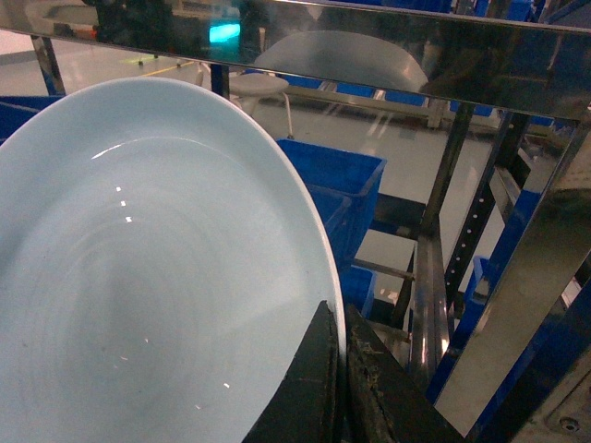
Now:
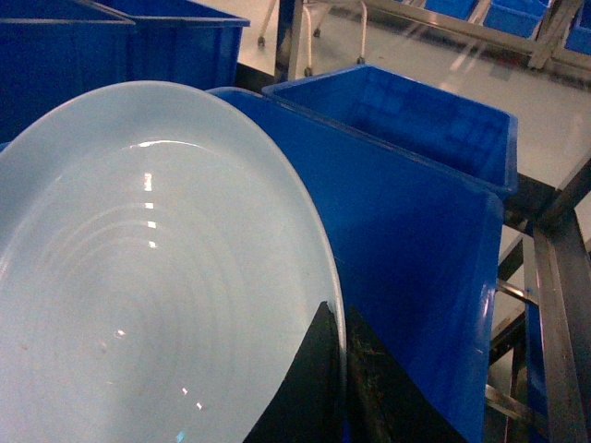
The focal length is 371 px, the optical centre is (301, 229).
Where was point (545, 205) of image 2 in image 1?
[421, 216]
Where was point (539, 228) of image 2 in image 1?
[422, 234]
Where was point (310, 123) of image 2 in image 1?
hidden
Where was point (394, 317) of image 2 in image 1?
hidden
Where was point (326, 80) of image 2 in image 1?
hidden
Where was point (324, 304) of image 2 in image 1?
on the gripper
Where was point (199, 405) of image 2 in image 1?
moved
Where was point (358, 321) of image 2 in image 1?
on the gripper
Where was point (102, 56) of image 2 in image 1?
hidden
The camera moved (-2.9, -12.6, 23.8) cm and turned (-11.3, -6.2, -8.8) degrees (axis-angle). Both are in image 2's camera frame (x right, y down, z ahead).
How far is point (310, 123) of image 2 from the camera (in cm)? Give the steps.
Same point in image 1: hidden, so can't triangulate
Estimated depth ~ 43.2 cm
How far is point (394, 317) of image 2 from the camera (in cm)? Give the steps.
Same point in image 1: hidden, so can't triangulate
Estimated depth ~ 43.2 cm
